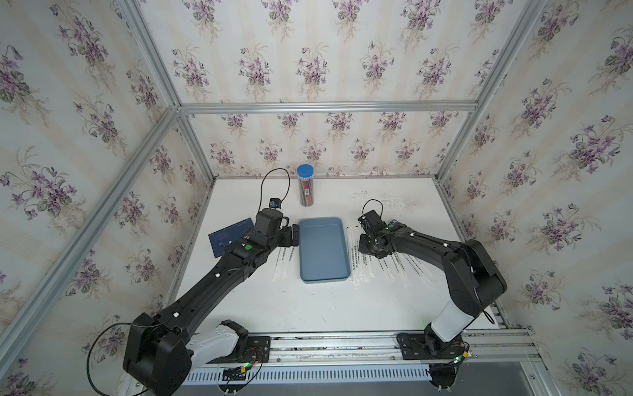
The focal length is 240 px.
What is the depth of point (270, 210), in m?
0.641
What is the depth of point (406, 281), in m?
0.888
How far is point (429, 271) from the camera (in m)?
0.914
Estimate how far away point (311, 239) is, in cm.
100.0
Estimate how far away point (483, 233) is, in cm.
99.2
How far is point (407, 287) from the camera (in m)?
0.881
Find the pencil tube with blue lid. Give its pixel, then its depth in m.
(305, 172), 0.978 m
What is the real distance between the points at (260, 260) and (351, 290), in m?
0.440
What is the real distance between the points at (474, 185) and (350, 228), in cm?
57.1
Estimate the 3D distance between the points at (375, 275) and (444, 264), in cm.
44.2
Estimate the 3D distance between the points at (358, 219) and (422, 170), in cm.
67.1
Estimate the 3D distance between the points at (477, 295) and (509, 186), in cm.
64.8
